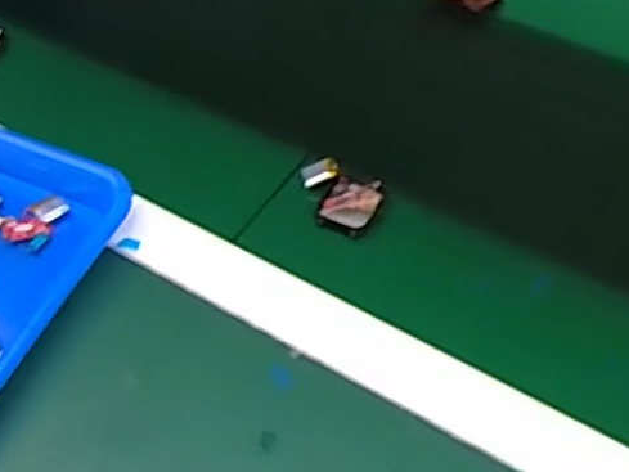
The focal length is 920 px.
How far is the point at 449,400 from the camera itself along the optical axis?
511mm

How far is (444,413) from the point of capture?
501mm

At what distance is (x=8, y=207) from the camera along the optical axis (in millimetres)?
577

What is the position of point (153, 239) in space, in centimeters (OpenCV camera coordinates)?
(-10.3, 0.2, 56.9)

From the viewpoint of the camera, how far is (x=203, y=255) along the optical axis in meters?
0.573

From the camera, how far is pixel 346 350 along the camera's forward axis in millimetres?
536

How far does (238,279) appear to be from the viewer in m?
0.570

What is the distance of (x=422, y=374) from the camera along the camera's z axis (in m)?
0.529

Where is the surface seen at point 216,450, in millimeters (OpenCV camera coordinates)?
(-54, 114, 485)

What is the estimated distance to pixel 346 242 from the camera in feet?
1.884

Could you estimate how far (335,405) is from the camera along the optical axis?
50.1cm
